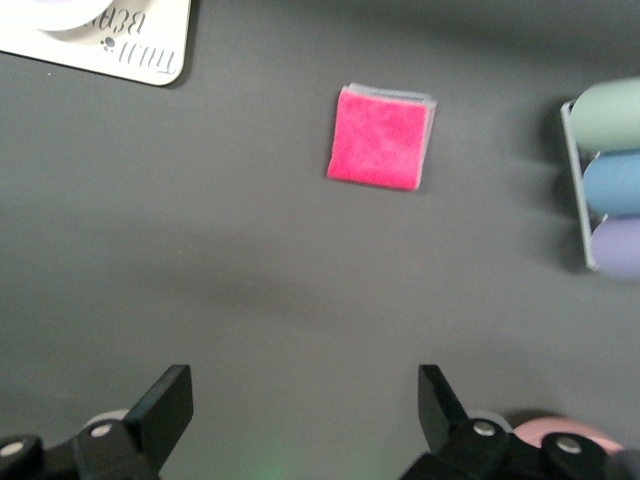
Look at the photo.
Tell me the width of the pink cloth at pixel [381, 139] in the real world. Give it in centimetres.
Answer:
11.7 cm.
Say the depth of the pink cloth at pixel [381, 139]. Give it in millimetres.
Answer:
496 mm.
